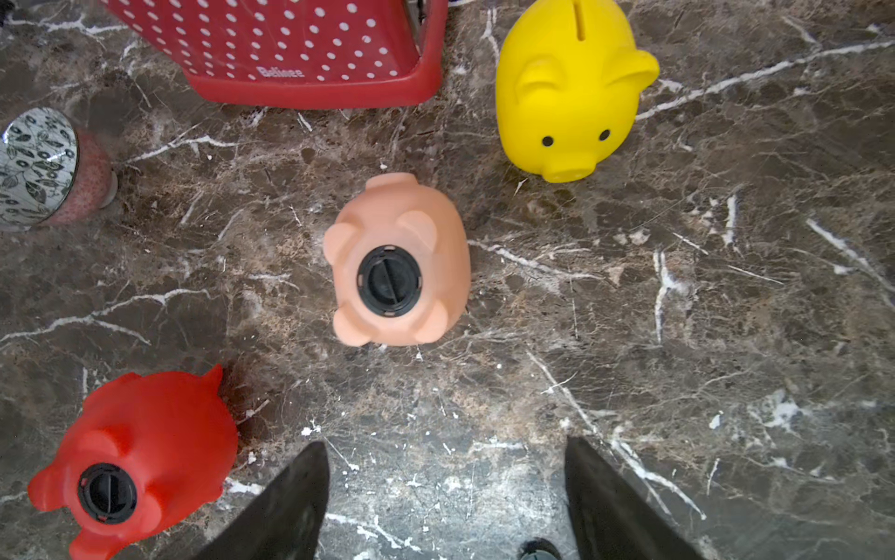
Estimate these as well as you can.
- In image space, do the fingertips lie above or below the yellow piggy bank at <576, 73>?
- below
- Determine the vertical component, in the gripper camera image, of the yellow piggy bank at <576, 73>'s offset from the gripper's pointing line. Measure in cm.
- 10.7 cm up
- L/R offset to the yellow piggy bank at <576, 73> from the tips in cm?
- 7.7 cm to the right
